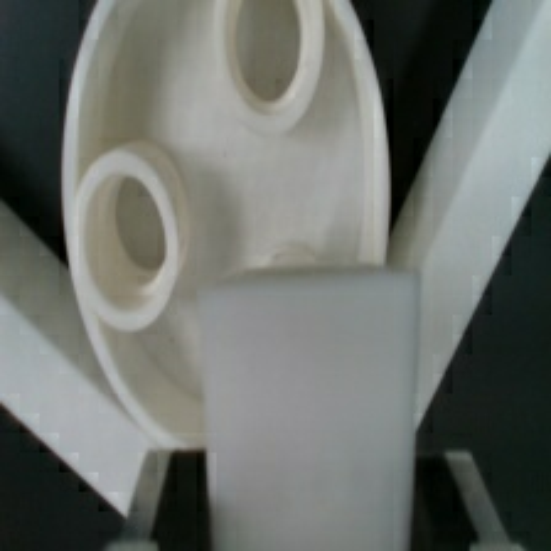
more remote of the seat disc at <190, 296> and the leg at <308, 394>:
The seat disc.
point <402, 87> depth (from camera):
14.1 cm.
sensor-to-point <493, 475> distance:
16.9 cm.
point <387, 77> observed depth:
14.0 cm.
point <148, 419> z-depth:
12.7 cm.
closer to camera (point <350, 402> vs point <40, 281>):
Point <350, 402>.
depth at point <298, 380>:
6.6 cm.
